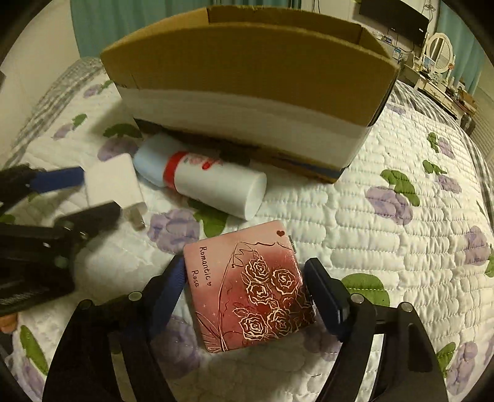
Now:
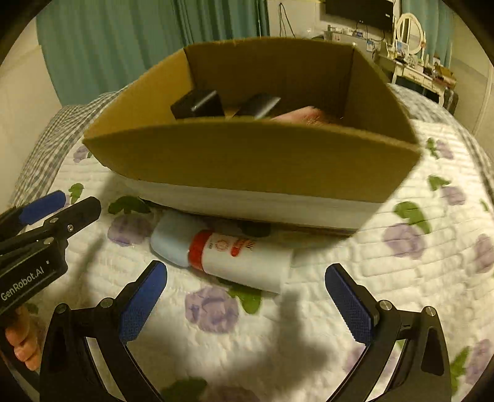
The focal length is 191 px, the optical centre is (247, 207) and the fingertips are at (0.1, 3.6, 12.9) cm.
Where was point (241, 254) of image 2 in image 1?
[211, 168]
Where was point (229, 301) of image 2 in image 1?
[193, 223]
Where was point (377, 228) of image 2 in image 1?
[361, 184]
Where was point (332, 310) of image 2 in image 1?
[299, 255]
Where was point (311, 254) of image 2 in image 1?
[285, 190]
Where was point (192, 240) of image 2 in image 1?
[171, 157]
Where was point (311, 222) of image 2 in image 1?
[290, 146]
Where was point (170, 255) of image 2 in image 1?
[149, 174]
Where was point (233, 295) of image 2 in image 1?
[198, 218]
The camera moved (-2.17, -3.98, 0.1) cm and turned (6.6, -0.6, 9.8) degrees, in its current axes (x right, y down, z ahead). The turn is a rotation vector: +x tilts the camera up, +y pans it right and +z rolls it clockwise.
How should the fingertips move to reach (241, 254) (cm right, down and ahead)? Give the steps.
Match in image 1: (211, 168)
Lens distortion: small
Without the rotation = (211, 168) rotated by (-6.6, 0.6, -9.8) degrees = (209, 197)
Disparity in y = 197 - 254 = -57 px
Pixels from centre = 197 - 207 = -10 px
Depth = (focal length · move down - pixels from centre · move ahead) / disparity = (191 · (-3.98) - (-10) · 0.1) / (-57) = (-760.18 - (-1)) / (-57) = -759.18 / (-57) = 13.3 cm
Right of the camera = (x - centre x) · depth / focal length = (241 - 247) · 13.3 / 191 = -0.4 cm
Down from the camera = (y - centre y) · depth / focal length = (254 - 207) · 13.3 / 191 = 3.3 cm
Offset = (right, down, depth) - fingertips = (-0.4, 3.3, 13.3) - (0.1, 3.6, 12.9) = (-0.5, -0.3, 0.4) cm
Between the fingers? yes
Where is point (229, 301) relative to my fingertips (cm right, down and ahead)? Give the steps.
Match in image 1: (193, 223)
Lens distortion: too large to triangulate
Estimated depth ≈ 13.9 cm
Right of the camera ≈ -1.4 cm
Down from the camera ≈ 7.4 cm
Offset = (right, down, depth) - fingertips = (-1.4, 7.4, 13.9) - (0.1, 3.6, 12.9) = (-1.5, 3.8, 1.0) cm
Between the fingers? no
